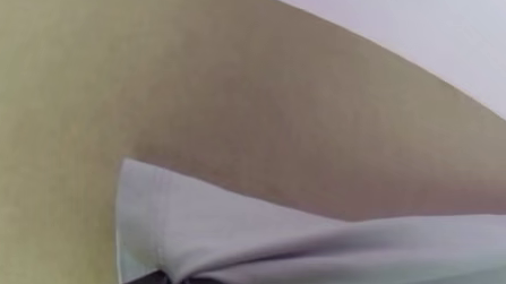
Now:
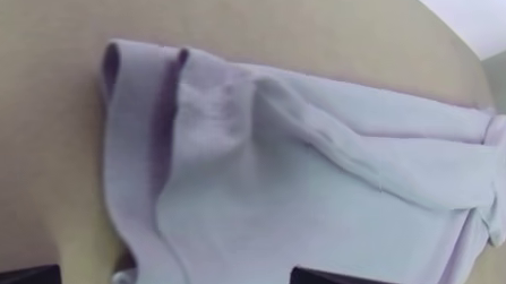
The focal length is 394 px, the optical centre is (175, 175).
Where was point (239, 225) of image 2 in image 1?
out of view
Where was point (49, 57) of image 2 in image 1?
[92, 263]
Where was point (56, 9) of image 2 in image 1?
[103, 217]
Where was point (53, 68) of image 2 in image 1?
[95, 273]
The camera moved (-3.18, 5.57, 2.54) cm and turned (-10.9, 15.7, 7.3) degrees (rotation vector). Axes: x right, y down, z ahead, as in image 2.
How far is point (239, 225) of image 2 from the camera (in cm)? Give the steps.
Match in image 1: out of view, so can't triangulate
Depth ≈ 14.4 cm
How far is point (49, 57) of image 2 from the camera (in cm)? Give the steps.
Match in image 1: (92, 263)
Lens distortion: too large to triangulate
Depth ≈ 12.7 cm
